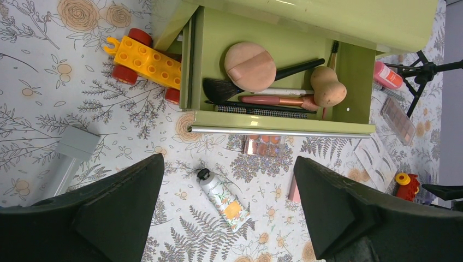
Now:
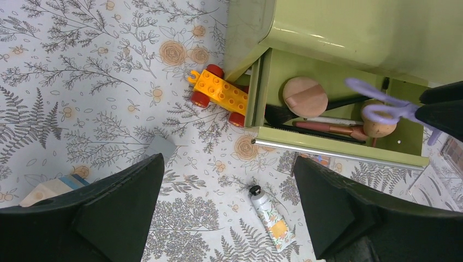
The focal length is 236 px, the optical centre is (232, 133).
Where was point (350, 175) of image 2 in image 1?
[301, 144]
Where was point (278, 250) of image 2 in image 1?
[233, 231]
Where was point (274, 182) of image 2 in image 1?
[225, 161]
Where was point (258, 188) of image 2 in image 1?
[207, 172]
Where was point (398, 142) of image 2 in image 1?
[347, 109]
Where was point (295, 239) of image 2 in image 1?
[250, 217]
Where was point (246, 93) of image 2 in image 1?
[181, 64]
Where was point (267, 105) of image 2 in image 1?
[205, 79]
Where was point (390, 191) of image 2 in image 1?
[337, 155]
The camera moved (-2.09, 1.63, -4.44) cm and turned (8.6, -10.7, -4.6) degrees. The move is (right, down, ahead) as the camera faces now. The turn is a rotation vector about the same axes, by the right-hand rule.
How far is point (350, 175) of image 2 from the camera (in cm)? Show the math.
Match in image 1: (301, 144)
Lens distortion: small
With the camera's turn undone = (301, 144) rotated by (-8.6, 10.7, 4.6) degrees = (352, 190)
Parallax in y = 190 - 175 = 15 px
Pixels from centre = 190 - 133 = 57 px
Depth = (focal length · move down - pixels from centre · move ahead) / parallax = (236 · 1.63 - 57 · (-4.44)) / 15 = (384.68 - (-253.08)) / 15 = 637.76 / 15 = 42.5 cm
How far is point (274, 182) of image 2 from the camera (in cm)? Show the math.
Match in image 1: (225, 161)
Lens distortion: small
With the camera's turn undone = (225, 161) rotated by (-8.6, 10.7, 4.6) degrees = (266, 200)
Parallax in y = 200 - 182 = 18 px
Pixels from centre = 200 - 133 = 67 px
Depth = (focal length · move down - pixels from centre · move ahead) / parallax = (236 · 1.63 - 67 · (-4.44)) / 18 = (384.68 - (-297.48)) / 18 = 682.16 / 18 = 37.9 cm
